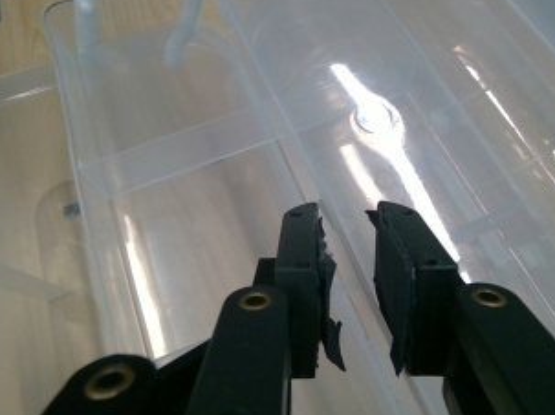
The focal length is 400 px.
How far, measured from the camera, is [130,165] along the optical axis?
342 millimetres

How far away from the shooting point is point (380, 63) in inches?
14.27

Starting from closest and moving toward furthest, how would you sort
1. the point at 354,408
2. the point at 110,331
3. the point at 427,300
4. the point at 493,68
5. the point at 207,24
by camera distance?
the point at 427,300
the point at 354,408
the point at 110,331
the point at 493,68
the point at 207,24

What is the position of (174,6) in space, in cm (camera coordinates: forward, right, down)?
(42.1, -10.5, -20.9)

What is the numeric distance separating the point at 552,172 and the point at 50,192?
40.9 cm

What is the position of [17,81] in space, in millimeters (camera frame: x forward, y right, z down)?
(257, -157, -77)

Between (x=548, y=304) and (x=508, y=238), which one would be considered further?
(x=508, y=238)

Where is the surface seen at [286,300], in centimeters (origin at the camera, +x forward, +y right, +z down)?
(6.9, 0.2, 1.6)

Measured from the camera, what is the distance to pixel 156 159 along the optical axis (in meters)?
0.342

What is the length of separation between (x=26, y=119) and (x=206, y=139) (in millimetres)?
163

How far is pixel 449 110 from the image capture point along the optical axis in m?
0.337

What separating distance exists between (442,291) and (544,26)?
42.5cm

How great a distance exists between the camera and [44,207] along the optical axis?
1.089ft

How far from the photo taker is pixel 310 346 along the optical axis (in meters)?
0.074

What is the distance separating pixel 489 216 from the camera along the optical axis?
0.972 feet

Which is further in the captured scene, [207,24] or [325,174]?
[207,24]

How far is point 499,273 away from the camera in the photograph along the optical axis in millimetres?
278

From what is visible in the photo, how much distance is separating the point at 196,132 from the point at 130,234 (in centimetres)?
10.2

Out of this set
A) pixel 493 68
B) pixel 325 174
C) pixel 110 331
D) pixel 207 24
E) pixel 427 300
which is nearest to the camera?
pixel 427 300

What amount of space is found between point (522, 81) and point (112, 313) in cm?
39.5

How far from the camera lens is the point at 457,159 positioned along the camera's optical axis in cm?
31.8

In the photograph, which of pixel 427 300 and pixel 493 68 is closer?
pixel 427 300

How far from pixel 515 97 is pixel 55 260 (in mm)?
404
